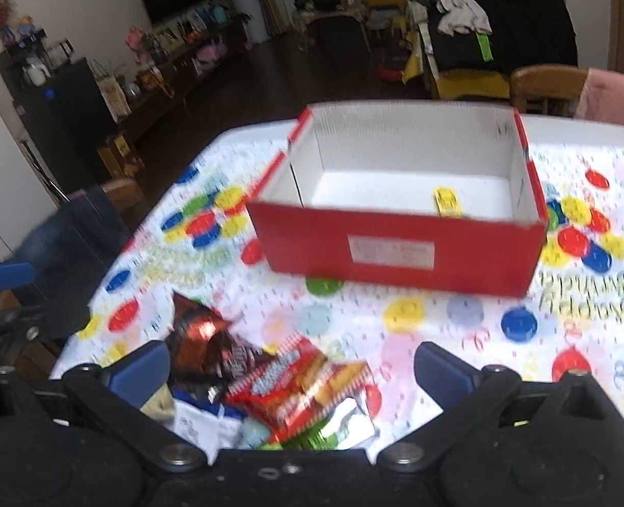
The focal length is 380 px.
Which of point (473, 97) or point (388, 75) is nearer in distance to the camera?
point (473, 97)

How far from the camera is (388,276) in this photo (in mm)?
375

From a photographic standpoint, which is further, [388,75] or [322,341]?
[388,75]

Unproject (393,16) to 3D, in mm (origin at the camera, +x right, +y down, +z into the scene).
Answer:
(951, -2670, 3606)

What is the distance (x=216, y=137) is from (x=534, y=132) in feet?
7.30

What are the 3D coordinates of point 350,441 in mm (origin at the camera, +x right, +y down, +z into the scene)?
(31, 146, 270)

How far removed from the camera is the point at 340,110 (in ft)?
1.58

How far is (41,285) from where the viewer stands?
0.54m

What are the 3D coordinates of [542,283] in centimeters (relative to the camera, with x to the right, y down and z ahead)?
(24.3, 3.1, 34.5)

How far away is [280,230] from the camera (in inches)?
14.71

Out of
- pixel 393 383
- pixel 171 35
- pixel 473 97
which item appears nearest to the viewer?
pixel 393 383

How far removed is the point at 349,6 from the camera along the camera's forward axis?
2894mm

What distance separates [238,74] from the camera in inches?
134.93

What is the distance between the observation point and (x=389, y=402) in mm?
302

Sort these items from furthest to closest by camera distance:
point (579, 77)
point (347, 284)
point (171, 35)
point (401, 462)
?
1. point (171, 35)
2. point (579, 77)
3. point (347, 284)
4. point (401, 462)

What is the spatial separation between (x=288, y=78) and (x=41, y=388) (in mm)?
3322

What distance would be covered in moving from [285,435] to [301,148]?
1.111 feet

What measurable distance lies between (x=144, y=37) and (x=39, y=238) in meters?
3.05

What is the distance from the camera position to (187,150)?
7.823 feet

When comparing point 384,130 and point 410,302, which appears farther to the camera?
point 384,130

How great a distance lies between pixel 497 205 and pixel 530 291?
0.451 ft

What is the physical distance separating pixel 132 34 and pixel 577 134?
3.38 metres

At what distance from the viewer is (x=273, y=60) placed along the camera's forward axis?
350.9cm
